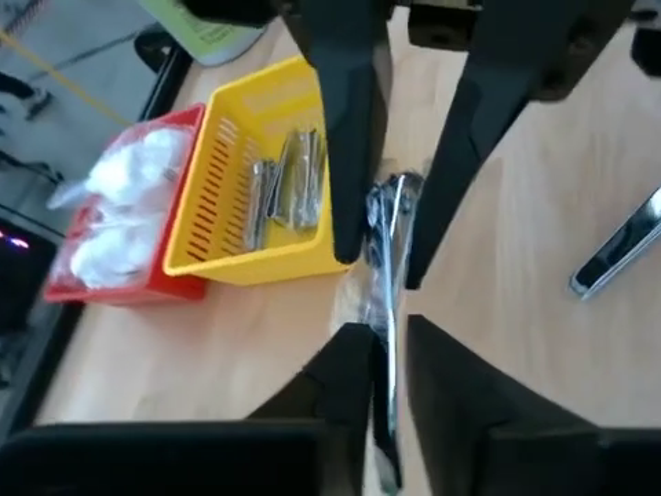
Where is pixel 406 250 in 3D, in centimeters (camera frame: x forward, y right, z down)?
(11.2, 1.9, 0.1)

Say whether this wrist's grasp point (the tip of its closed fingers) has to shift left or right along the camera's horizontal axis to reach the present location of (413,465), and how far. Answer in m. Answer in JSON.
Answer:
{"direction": "right", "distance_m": 0.025}

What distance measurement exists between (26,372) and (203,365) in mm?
178

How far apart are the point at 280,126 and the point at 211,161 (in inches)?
2.42

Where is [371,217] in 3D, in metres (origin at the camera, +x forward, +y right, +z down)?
(0.110, 0.010, -0.008)

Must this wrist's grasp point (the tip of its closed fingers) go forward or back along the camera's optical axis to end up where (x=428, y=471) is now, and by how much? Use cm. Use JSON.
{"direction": "back", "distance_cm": 2.4}

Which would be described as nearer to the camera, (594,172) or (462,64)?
(594,172)

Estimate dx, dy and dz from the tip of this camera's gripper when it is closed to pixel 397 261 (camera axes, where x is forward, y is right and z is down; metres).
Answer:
(0.003, 0.003, -0.017)

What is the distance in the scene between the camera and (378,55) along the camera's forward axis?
106 millimetres

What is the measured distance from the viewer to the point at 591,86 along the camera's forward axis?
0.246 metres

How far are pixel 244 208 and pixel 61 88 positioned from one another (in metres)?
3.825

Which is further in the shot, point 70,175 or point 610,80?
point 70,175

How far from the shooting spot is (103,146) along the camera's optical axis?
2591 mm

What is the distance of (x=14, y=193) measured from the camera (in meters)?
2.674

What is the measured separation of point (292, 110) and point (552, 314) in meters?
0.225

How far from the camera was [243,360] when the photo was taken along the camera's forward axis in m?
0.284

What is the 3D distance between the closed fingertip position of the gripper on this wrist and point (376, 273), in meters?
0.014

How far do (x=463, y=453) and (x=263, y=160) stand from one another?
30.0 centimetres

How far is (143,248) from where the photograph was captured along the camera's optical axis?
30.5cm

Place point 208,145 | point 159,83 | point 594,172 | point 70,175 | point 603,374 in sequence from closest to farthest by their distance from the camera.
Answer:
1. point 603,374
2. point 594,172
3. point 208,145
4. point 159,83
5. point 70,175

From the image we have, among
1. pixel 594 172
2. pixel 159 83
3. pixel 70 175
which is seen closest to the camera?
pixel 594 172

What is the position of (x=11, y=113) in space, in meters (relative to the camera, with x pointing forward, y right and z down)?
(3.630, -2.550, -1.075)

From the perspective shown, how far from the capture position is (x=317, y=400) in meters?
0.065

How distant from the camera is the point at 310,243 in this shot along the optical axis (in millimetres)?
228

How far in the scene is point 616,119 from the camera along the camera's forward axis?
0.755 feet

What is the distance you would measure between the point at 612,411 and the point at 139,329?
0.314 metres

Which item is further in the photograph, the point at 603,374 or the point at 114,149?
the point at 114,149
